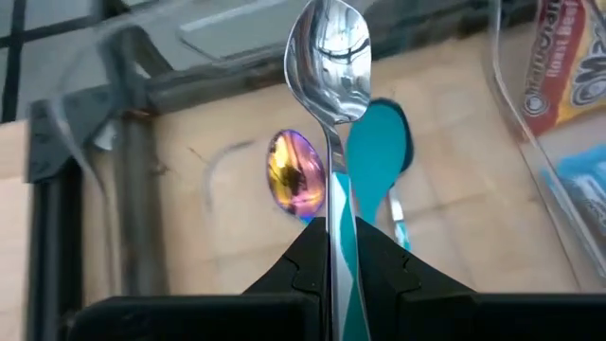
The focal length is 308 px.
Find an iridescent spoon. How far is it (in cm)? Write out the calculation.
Pixel: (294, 170)
Endpoints: (293, 129), (298, 217)
Size in the image = sqrt((298 - 293)**2 + (217 - 129)**2) = 88 px
True size ~ 5.5 cm
Depth = focal length * true size / size in the image = 308 * 5.5 / 88 = 19.2 cm
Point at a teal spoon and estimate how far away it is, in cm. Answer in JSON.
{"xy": [380, 151], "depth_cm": 18.2}
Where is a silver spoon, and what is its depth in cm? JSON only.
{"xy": [329, 57], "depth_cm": 12.8}
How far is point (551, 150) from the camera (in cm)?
18.8
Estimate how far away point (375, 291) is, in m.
0.071
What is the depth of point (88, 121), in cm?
19.9
